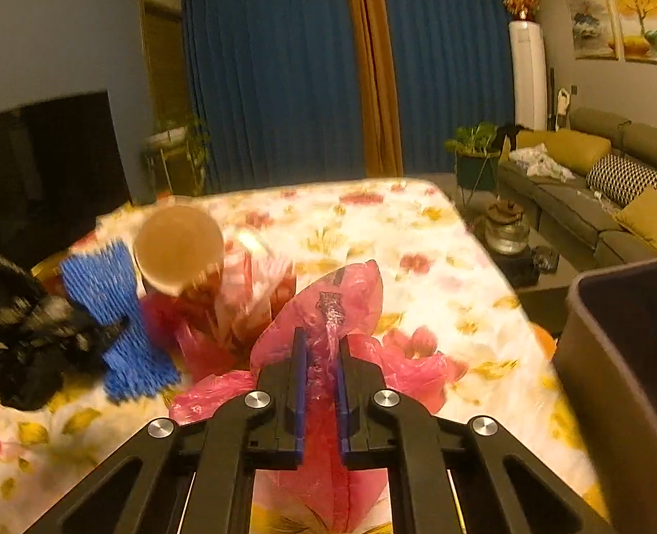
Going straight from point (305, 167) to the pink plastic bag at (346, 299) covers 310 cm.
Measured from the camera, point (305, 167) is 305 cm away.
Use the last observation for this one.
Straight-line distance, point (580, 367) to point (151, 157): 235 cm.
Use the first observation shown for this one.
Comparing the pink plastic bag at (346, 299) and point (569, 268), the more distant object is point (569, 268).
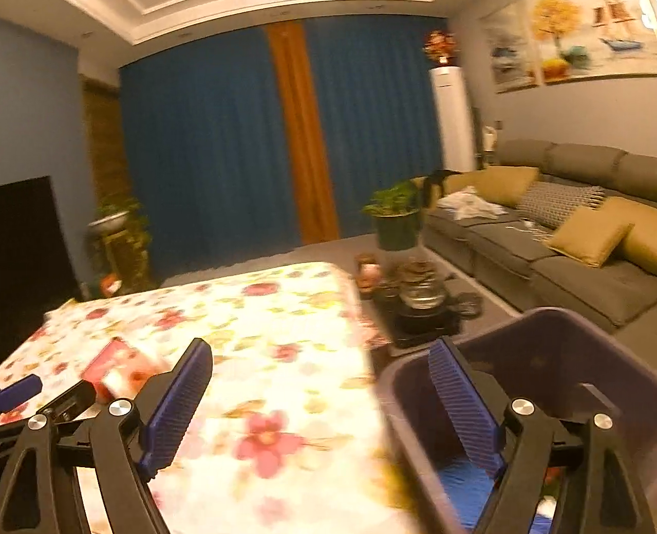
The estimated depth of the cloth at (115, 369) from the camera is 30 cm.
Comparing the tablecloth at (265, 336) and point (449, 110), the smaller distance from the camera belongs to the tablecloth at (265, 336).
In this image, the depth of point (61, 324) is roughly 58 cm.
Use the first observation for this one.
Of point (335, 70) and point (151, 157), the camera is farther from point (335, 70).
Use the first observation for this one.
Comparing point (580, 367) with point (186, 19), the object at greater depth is point (186, 19).
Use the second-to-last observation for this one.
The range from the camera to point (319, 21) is 234 cm.
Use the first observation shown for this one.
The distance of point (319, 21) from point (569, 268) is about 289 cm.
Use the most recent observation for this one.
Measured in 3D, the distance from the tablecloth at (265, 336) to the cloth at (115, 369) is 22 cm.
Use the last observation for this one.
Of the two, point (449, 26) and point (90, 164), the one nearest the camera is point (90, 164).
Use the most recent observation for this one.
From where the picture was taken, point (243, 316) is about 52 cm away.
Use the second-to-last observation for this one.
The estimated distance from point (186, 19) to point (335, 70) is 169 cm.
